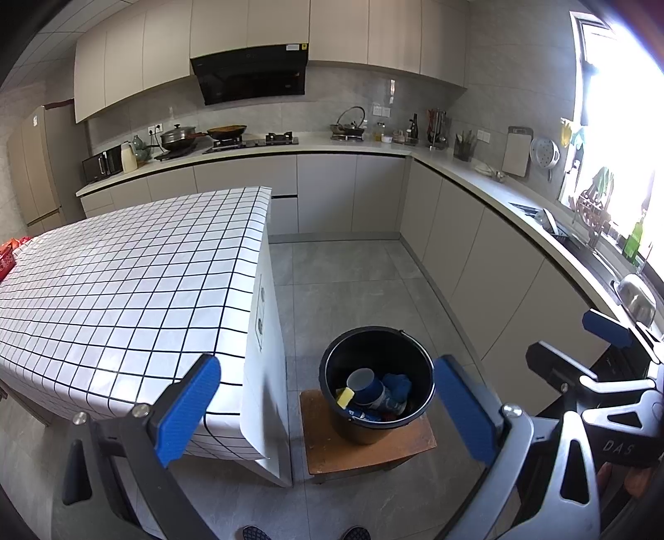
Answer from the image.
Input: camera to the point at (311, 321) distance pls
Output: ~142.4 cm
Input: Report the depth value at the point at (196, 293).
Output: ~34.4 cm
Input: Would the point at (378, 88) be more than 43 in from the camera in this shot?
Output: Yes
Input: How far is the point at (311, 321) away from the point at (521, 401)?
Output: ~118.0 cm
